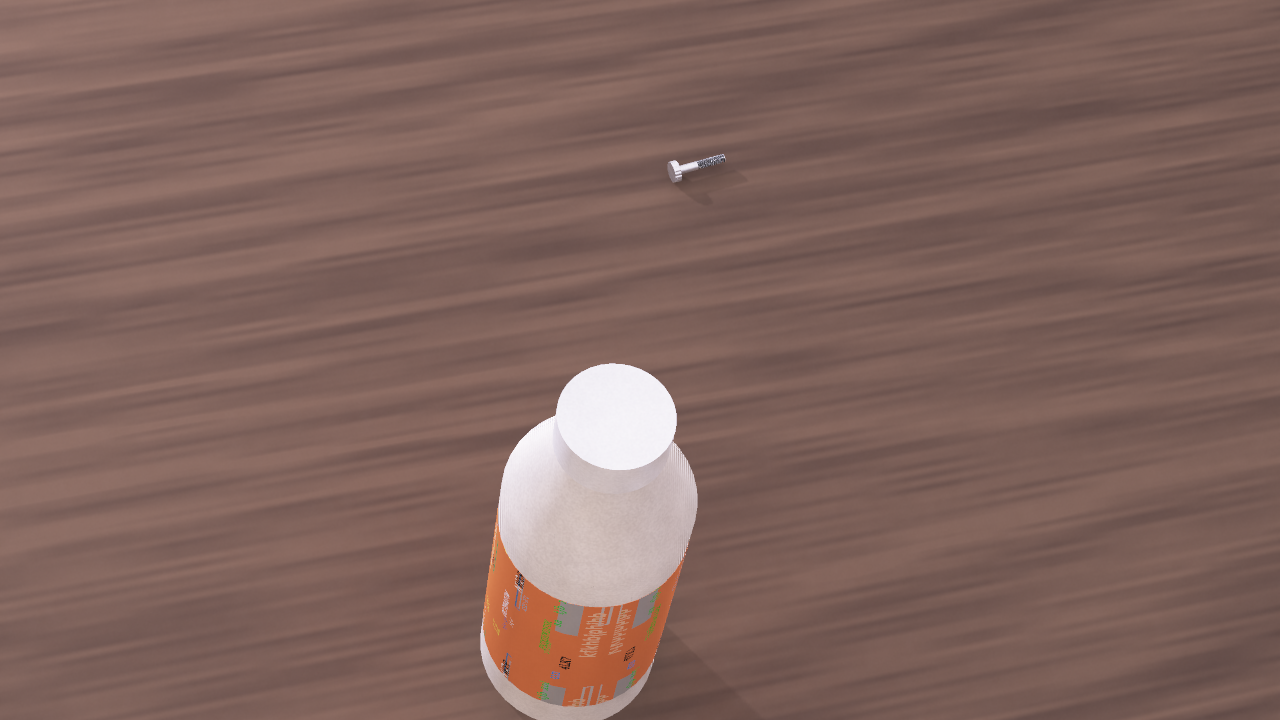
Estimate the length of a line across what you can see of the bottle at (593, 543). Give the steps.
Physical span ≈ 5.0 cm
Edges: (495, 528), (684, 557)
Apparent span = √((684 − 495)² + (557 − 528)²) = 191 px
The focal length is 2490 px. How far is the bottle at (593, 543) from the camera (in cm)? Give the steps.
Depth = focal length × physical span ÷ apparent span = 2490 × 5.0 ÷ 191 = 65.2 cm
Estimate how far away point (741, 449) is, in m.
0.780
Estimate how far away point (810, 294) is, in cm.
81.1
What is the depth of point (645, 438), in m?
0.616
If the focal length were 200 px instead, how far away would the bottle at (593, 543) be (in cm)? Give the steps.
Depth = focal length × physical span ÷ apparent span = 200 × 5.0 ÷ 191 = 5.2 cm
